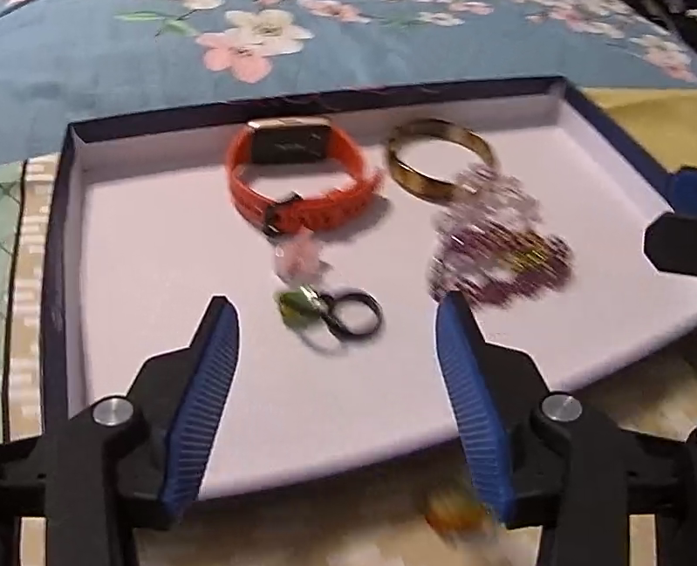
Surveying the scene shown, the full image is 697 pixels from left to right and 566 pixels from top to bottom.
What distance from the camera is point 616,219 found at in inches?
10.55

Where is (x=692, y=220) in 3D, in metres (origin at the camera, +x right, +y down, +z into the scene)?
(0.099, -0.013, 0.131)

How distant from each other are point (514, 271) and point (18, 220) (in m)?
0.235

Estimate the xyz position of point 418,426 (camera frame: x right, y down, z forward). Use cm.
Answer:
(2.4, 5.2, 18.5)

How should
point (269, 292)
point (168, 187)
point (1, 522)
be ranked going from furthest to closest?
point (168, 187) → point (269, 292) → point (1, 522)

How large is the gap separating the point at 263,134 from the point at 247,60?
24.1cm

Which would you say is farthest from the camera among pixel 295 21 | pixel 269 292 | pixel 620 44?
pixel 620 44

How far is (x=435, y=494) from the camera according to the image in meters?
0.170

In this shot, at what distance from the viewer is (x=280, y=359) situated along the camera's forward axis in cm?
19.7

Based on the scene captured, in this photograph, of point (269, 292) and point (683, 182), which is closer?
point (683, 182)

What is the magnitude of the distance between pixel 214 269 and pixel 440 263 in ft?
0.310

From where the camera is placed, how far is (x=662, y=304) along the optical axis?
230mm

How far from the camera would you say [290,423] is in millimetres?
182

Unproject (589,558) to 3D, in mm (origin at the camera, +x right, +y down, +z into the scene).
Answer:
(28, 35, 54)

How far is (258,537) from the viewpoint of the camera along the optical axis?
0.507 ft

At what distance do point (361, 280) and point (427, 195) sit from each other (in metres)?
0.064

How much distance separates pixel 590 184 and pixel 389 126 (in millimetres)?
122

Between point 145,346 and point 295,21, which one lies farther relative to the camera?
point 295,21

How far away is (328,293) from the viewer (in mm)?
217

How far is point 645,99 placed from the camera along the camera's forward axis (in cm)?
34.7

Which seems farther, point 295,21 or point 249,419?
point 295,21

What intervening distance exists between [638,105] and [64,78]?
1.539 feet

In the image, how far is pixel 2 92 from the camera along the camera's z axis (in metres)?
0.371
